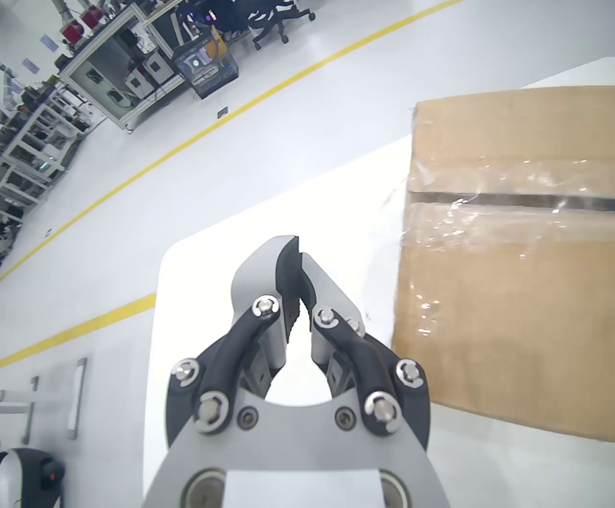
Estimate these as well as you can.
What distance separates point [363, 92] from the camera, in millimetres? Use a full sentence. In camera coordinates, point [363, 92] has a depth of 1426 mm.
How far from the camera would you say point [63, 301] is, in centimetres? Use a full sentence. In this image, the depth of point [63, 301] is roughly 183.5 cm.
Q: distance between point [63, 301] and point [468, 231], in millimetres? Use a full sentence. The direct distance between point [63, 301] and point [468, 231] works out to 2742 mm.
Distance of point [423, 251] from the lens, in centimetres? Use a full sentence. From where the picture was taken, point [423, 251] is about 14.8 cm away.
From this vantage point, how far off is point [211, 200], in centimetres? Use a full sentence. The depth of point [211, 200] is 157.0 cm.
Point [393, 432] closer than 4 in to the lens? yes
